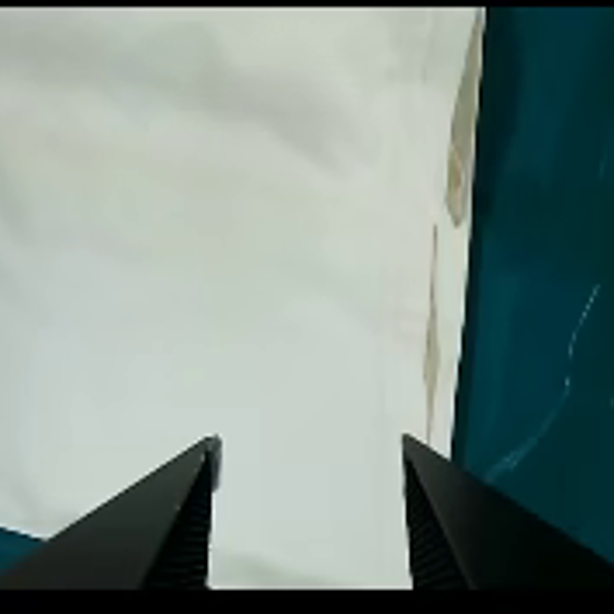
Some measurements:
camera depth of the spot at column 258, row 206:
12.4 inches
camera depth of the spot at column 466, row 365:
12.1 inches
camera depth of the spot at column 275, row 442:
13.4 inches
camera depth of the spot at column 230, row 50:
11.9 inches
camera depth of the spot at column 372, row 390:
12.6 inches
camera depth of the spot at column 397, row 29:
11.1 inches
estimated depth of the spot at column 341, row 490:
13.3 inches
